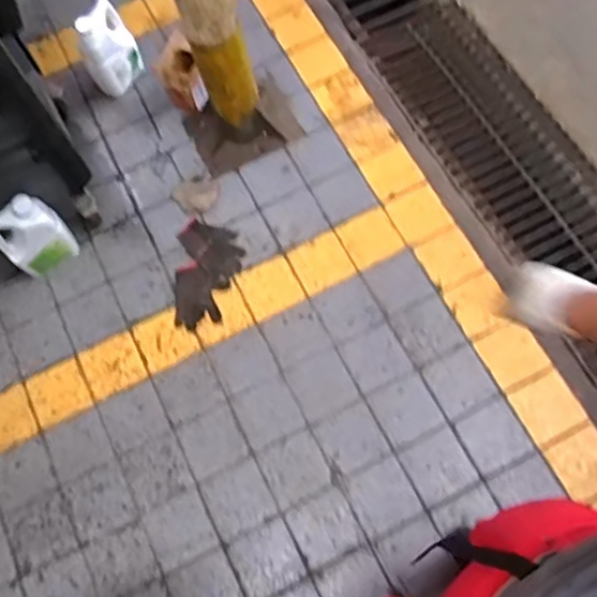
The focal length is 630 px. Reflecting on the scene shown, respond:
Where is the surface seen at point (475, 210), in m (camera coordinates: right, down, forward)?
(0.492, -0.244, 1.751)

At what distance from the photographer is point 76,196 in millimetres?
1666

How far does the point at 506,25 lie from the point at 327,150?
705 millimetres

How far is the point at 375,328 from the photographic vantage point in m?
1.613

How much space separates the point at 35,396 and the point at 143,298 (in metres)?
0.366

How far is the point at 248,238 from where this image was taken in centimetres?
173.3

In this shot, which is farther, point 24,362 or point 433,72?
point 433,72

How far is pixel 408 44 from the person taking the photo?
6.488ft

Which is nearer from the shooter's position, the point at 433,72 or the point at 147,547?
the point at 147,547

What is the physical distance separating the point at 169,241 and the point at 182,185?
170mm

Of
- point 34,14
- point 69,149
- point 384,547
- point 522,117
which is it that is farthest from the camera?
point 34,14

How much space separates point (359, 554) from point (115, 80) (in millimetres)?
1473

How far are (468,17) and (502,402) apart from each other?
1254mm

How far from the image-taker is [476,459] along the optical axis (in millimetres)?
1483

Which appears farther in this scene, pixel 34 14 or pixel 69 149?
pixel 34 14

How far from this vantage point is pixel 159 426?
1.575 metres

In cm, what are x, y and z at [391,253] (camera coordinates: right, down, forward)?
(24.8, -11.9, 167.5)

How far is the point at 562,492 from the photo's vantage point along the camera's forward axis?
4.684 ft

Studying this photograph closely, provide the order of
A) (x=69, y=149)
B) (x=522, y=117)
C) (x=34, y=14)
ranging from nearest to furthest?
(x=69, y=149) < (x=522, y=117) < (x=34, y=14)

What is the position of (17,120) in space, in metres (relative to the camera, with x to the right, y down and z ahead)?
(-0.602, -0.381, 1.381)

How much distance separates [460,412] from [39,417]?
1.055m

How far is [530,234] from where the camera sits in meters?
1.746

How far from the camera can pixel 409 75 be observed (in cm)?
192.9
